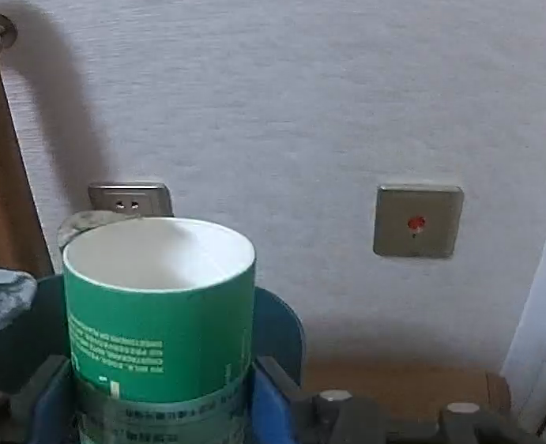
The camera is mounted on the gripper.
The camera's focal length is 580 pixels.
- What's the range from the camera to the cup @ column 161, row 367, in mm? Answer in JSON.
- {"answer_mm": 103}
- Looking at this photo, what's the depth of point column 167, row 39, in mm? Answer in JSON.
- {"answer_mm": 456}
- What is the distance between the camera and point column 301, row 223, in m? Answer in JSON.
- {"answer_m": 0.552}
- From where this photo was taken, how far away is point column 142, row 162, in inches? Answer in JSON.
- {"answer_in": 20.8}
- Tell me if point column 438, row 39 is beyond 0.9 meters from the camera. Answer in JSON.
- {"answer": false}
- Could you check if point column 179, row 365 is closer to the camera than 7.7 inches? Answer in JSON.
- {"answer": true}
